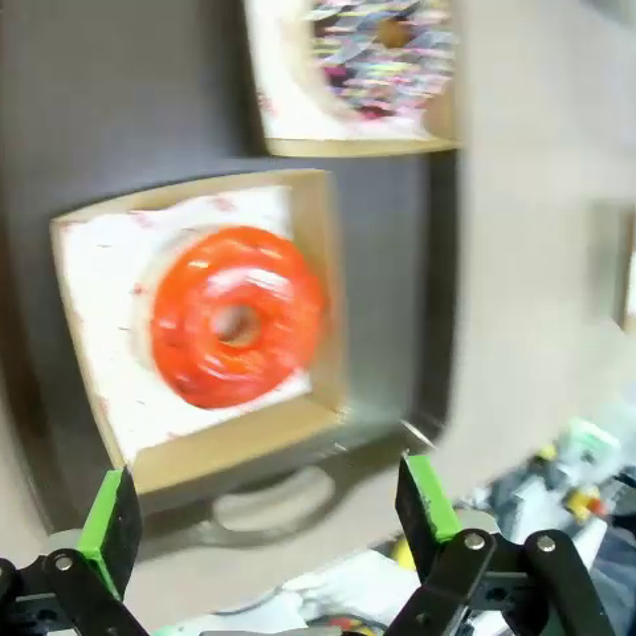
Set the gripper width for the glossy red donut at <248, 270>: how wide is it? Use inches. Somewhere near 3.5 inches.
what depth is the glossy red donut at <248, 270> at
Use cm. It's 22.4 centimetres away.
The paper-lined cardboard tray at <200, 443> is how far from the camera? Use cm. That's 26.2 centimetres.
